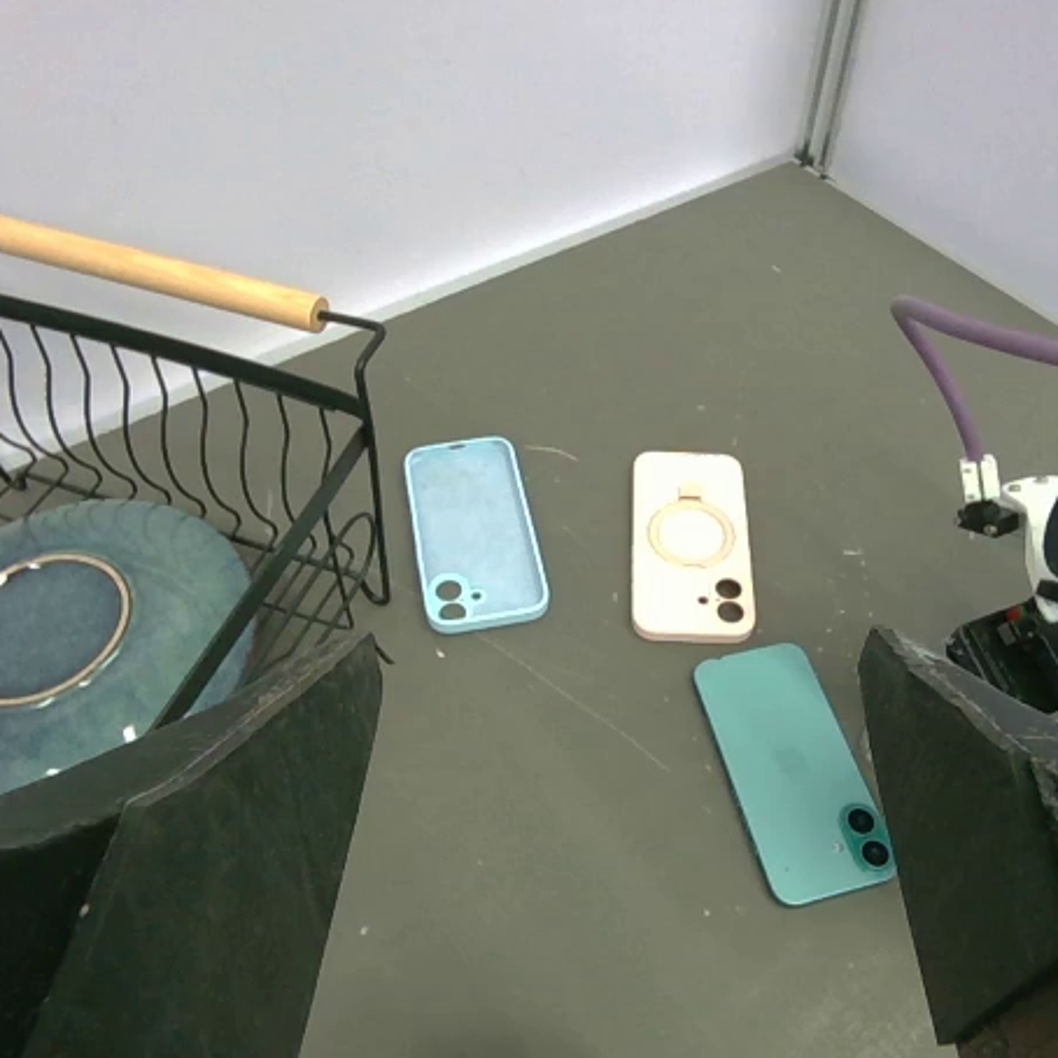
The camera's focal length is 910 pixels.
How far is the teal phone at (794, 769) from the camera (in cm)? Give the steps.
Actual size ≈ 14.4 cm
Edges: (750, 651), (841, 894)
Size in pixels = √((841 - 750)² + (894 - 651)²) = 259 px
Depth = focal length × actual size / size in pixels = 910 × 14.4 / 259 = 50.6 cm
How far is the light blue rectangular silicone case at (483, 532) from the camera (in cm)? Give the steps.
Actual size ≈ 7.7 cm
Edges: (416, 544), (533, 524)
Size in pixels = √((533 - 416)² + (544 - 524)²) = 119 px
Depth = focal length × actual size / size in pixels = 910 × 7.7 / 119 = 58.9 cm
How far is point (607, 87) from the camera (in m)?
0.773
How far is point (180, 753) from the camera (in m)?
0.094
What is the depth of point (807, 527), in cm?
61.7
